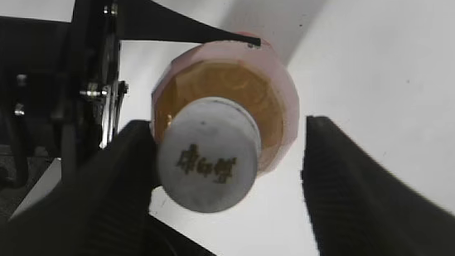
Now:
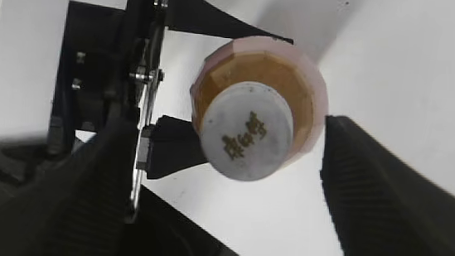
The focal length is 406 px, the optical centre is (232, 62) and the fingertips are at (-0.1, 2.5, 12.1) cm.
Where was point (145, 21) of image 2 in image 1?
[95, 32]
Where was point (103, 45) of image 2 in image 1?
[48, 63]
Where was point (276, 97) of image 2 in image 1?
[239, 117]
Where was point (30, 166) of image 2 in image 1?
out of view
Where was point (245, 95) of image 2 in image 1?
[205, 118]
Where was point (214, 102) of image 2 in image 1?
[173, 122]
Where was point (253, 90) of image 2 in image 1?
[215, 111]
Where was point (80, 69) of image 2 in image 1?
[23, 92]
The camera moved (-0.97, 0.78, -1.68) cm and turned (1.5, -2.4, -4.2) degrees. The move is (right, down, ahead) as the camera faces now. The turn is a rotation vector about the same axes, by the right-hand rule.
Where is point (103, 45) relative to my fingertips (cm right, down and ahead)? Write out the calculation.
In image 1: (48, 63)
Lens distortion: small
With the camera's turn undone = (48, 63) rotated by (-1.5, 2.4, 4.2) degrees = (68, 61)
Shift in x = 68 - 103 = -35 px
Pixels from centre = 68 - 232 = -164 px
Depth = (focal length · move right - pixels from centre · move ahead) / shift = (406 · (-0.97) - (-164) · (-1.68)) / (-35) = (-393.82 - 275.52) / (-35) = -669.34 / (-35) = 19.1 cm
Right of the camera = (x - centre x) · depth / focal length = (103 - 232) · 19.1 / 406 = -6.1 cm
Down from the camera = (y - centre y) · depth / focal length = (45 - 62) · 19.1 / 406 = -0.8 cm
From the fingertips = (right, down, depth) - fingertips = (-6.1, -0.8, 19.1) - (-0.1, 2.5, 12.1) = (-6.0, -3.3, 7.0) cm
If I closed now, would that point be between the fingertips? no
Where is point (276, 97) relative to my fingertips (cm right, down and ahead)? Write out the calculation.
In image 1: (239, 117)
Lens distortion: small
With the camera's turn undone = (239, 117) rotated by (-1.5, 2.4, 4.2) degrees = (252, 129)
Shift in y = 129 - 97 = 32 px
Pixels from centre = 129 - 62 = 67 px
Depth = (focal length · move down - pixels from centre · move ahead) / shift = (406 · 0.78 - 67 · (-1.68)) / 32 = (316.68 - (-112.56)) / 32 = 429.24 / 32 = 13.4 cm
Right of the camera = (x - centre x) · depth / focal length = (276 - 232) · 13.4 / 406 = 1.5 cm
Down from the camera = (y - centre y) · depth / focal length = (97 - 62) · 13.4 / 406 = 1.2 cm
From the fingertips = (right, down, depth) - fingertips = (1.5, 1.2, 13.4) - (-0.1, 2.5, 12.1) = (1.6, -1.3, 1.3) cm
If I closed now, would that point be between the fingertips? no
